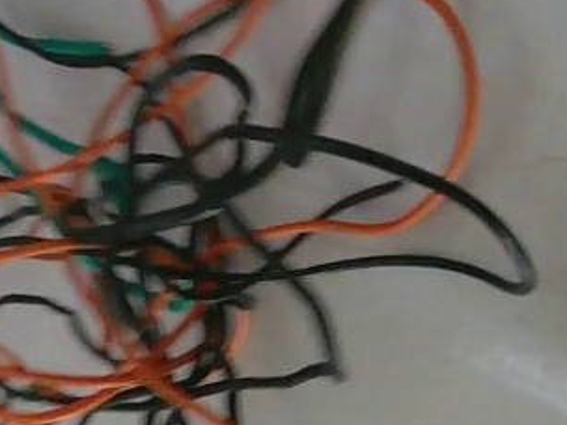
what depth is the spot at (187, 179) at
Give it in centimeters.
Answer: Maybe 14.1 centimeters.
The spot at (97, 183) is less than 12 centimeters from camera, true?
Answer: No
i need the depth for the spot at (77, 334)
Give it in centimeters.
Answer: I'd say 18.6 centimeters.
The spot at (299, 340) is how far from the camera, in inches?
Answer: Estimated at 5.6 inches.
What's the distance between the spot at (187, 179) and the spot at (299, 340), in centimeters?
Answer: I get 3.8 centimeters.
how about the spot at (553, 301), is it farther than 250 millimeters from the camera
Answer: No
